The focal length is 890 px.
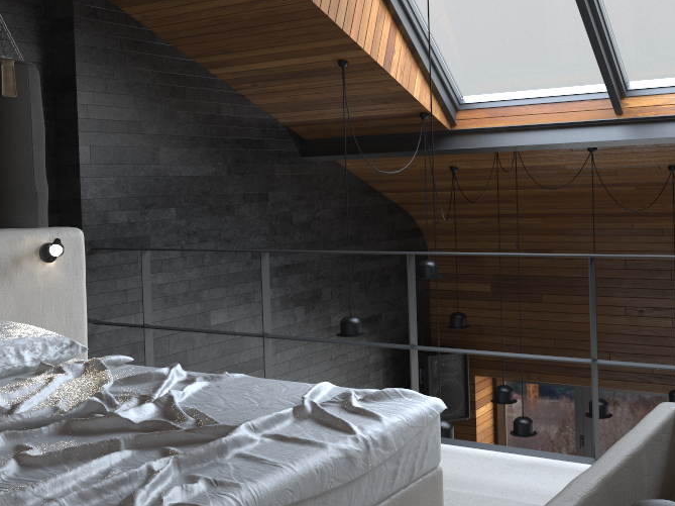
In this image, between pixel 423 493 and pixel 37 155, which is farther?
pixel 37 155

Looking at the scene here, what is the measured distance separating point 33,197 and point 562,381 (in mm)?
5914

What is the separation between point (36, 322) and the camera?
3803mm

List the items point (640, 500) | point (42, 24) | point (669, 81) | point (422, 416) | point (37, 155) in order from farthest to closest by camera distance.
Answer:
point (669, 81)
point (42, 24)
point (37, 155)
point (422, 416)
point (640, 500)

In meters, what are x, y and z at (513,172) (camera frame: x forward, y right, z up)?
(7.56, 1.50, 0.69)

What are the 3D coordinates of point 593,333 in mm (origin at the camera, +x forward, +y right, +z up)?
(4010, 1151, -362)

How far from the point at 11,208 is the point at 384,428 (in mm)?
2860

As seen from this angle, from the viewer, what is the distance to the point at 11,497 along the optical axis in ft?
5.99

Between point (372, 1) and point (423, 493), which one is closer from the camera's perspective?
point (423, 493)

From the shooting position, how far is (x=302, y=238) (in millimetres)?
7657

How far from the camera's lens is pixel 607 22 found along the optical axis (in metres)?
5.83

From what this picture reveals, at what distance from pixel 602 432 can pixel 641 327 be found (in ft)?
4.53

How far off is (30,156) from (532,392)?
648 cm

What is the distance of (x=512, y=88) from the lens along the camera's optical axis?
6.67 m

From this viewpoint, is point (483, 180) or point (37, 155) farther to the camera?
point (483, 180)

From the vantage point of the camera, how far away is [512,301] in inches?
358

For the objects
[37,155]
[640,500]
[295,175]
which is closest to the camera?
[640,500]

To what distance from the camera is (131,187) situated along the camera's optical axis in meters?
6.03

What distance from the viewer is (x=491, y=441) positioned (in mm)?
9775

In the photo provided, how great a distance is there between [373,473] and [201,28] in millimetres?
4341

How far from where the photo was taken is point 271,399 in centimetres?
267

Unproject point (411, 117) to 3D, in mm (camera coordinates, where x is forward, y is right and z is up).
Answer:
(6812, 566, 1038)

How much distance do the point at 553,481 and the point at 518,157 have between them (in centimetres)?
391
